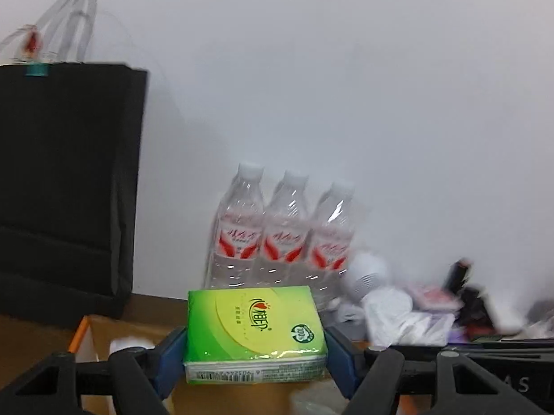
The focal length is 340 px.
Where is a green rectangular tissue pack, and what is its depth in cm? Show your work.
Location: (262, 334)
Edges: (187, 337), (323, 333)
Size in pixels = sqrt((323 - 187)^2 + (337 - 333)^2) = 136 px
True size ≈ 5.7 cm
Depth = focal length * true size / size in pixels = 340 * 5.7 / 136 = 14.2 cm
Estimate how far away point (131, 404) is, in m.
0.068
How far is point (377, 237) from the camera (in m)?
0.517
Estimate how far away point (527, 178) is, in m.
0.507
